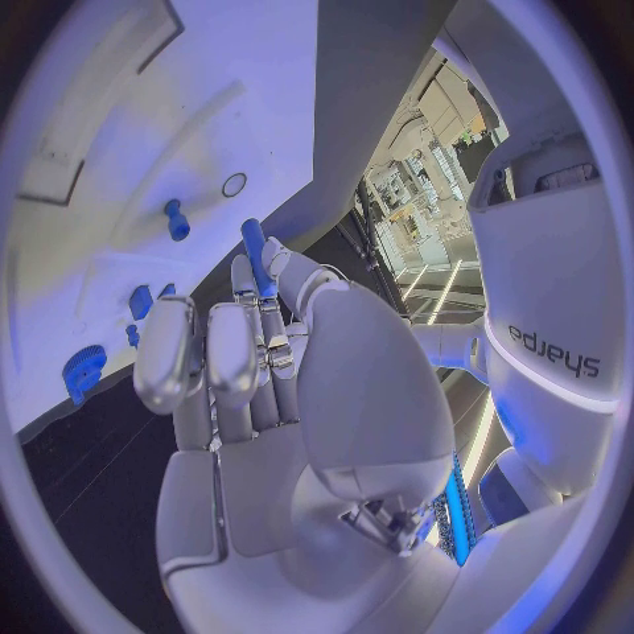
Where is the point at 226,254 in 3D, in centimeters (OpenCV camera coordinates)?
(-11.3, -6.7, 21.8)

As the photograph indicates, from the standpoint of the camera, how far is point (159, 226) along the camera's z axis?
0.295ft

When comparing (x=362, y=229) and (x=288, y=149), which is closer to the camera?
(x=288, y=149)

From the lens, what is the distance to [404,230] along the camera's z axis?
105.34 inches

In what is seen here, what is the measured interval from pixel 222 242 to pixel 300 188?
0.115 meters

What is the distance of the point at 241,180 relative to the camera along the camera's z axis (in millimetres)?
122

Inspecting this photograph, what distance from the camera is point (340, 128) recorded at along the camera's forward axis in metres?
0.148

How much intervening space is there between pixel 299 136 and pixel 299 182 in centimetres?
7.3

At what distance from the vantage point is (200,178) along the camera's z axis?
3.52 inches

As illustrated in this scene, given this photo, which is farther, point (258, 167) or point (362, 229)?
point (362, 229)

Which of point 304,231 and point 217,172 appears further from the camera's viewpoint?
point 304,231

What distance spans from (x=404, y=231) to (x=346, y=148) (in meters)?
3.108

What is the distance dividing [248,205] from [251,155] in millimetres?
56

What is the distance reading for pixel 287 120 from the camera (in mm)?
102

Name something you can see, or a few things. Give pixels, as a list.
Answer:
- slim blue pin (255, 258)

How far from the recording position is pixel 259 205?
178 millimetres

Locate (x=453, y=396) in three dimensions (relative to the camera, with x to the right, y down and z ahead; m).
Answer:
(2.621, 1.189, 2.514)

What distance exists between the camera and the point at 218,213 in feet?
0.442
